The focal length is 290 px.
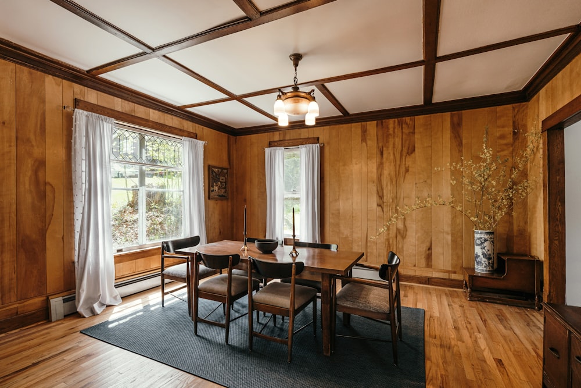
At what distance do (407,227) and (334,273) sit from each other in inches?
98.5

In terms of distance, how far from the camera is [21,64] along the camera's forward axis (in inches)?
109

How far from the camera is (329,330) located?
92.0 inches

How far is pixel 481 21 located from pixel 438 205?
2.56 metres

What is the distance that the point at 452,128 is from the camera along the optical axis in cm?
409

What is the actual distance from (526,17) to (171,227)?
463 centimetres

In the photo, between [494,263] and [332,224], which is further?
[332,224]

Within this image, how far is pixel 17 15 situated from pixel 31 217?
1786 millimetres

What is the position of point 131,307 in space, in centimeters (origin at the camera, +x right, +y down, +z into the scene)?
(-184, 131, 334)

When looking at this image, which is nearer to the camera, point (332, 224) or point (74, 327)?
point (74, 327)

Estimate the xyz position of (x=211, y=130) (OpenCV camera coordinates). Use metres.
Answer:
(-1.40, -1.14, 5.14)

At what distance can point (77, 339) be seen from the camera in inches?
102

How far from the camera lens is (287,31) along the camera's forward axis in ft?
7.63

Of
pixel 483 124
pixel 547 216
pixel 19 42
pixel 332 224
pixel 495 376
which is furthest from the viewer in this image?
pixel 332 224

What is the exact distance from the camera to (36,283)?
2.89 m

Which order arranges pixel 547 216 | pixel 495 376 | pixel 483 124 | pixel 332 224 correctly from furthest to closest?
pixel 332 224 → pixel 483 124 → pixel 547 216 → pixel 495 376

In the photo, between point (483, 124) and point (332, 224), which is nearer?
point (483, 124)

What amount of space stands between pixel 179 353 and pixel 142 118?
3.00 meters

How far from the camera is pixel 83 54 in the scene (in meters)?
2.75

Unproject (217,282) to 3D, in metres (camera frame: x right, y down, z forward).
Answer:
(-0.70, 0.85, 2.79)

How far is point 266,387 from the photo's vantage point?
1.95m

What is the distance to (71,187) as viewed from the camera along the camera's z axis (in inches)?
124

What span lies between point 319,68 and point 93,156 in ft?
8.75
